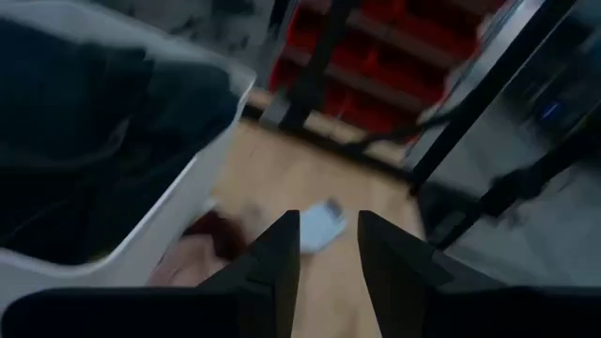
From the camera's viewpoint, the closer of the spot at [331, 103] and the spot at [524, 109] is the spot at [331, 103].
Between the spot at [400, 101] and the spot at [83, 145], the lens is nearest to the spot at [83, 145].
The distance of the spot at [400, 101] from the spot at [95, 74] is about 2.06 m.
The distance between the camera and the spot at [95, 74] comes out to 0.30 m.
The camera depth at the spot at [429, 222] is 0.89 m.
